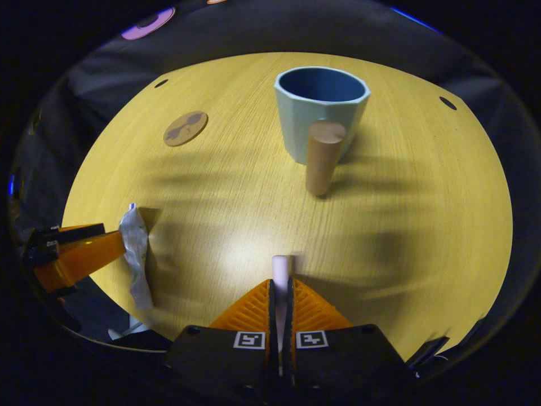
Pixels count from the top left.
**Question:** farther from camera: the pale green cup @ (320, 107) or the point @ (136, 253)?
**Answer:** the point @ (136, 253)

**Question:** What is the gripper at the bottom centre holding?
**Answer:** It is holding a thin, pale, stick-like object between its orange fingers.

**Question:** Compute the depth of the point @ (279, 266) in camera coordinates. Answer in cm.
**Answer:** 13.7 centimetres

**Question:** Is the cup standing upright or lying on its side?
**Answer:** Standing upright

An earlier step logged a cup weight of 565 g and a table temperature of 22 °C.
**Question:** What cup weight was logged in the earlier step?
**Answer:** The logged cup weight was 565 g.

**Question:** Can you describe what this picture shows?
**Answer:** A wide-angle view looks down on a light wooden tabletop with a pale blue-green cup, a round brown coaster and orange-and-black grippers at work.

